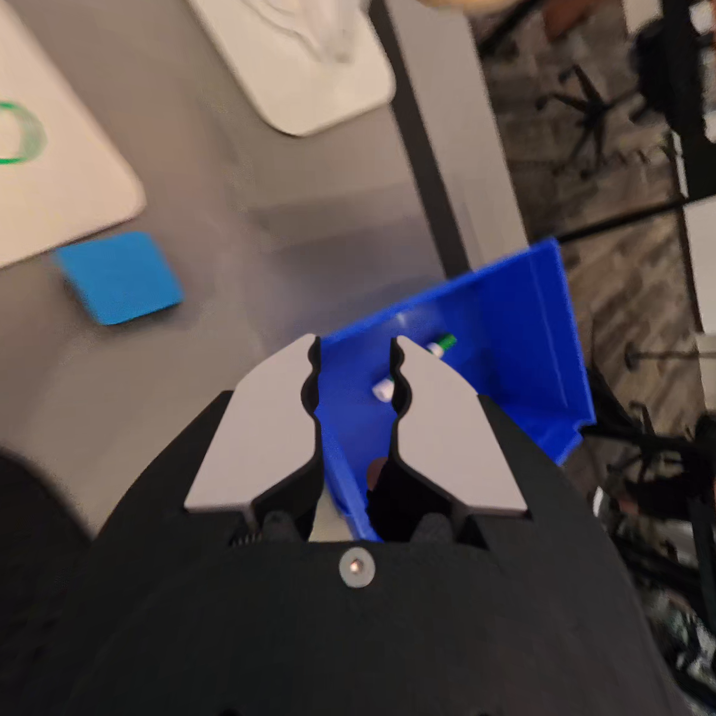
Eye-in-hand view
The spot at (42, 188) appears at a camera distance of 188 millimetres.
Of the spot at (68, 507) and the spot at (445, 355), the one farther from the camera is the spot at (445, 355).
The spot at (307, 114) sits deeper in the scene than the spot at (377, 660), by 234 millimetres.
